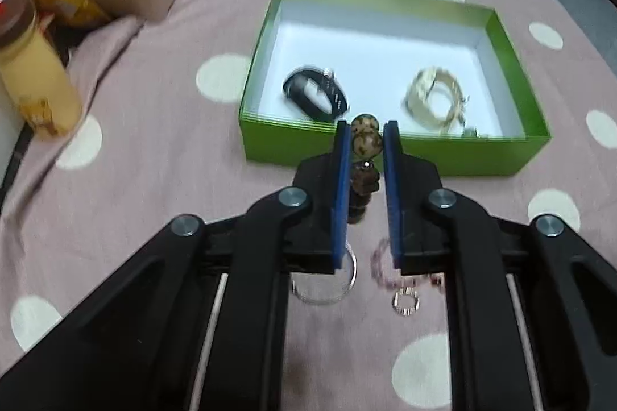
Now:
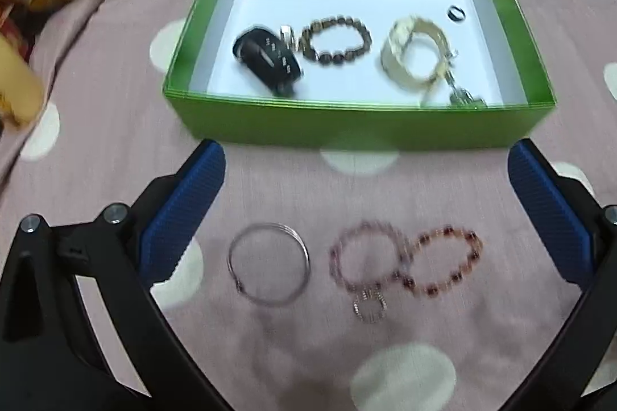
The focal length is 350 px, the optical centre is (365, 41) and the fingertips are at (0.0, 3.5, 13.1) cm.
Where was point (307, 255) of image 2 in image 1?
[354, 260]
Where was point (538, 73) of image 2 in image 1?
[535, 113]
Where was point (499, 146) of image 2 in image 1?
[500, 174]
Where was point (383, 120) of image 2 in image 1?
[413, 147]
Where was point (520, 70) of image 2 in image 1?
[519, 112]
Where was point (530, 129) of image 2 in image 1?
[528, 160]
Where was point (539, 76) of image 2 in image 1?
[536, 116]
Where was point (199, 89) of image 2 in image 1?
[266, 115]
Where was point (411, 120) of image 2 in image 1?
[435, 148]
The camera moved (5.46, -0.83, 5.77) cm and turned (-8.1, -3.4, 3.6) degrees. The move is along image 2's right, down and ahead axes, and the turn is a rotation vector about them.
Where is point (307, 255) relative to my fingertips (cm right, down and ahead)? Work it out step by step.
In image 1: (354, 260)
Lens distortion: too large to triangulate
Estimated depth ~ 20.7 cm
Right of the camera ~ -4.0 cm
Down from the camera ~ 14.9 cm
From the fingertips = (right, down, depth) - fingertips = (-4.0, 14.9, 20.7) - (0.0, 3.5, 13.1) = (-4.0, 11.4, 7.6) cm
Between the fingers? no
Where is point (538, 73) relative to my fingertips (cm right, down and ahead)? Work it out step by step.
In image 1: (535, 113)
Lens distortion: too large to triangulate
Estimated depth ~ 25.0 cm
Right of the camera ~ 13.6 cm
Down from the camera ~ 2.5 cm
From the fingertips = (right, down, depth) - fingertips = (13.6, 2.5, 25.0) - (0.0, 3.5, 13.1) = (13.6, -1.0, 11.9) cm
Between the fingers? no
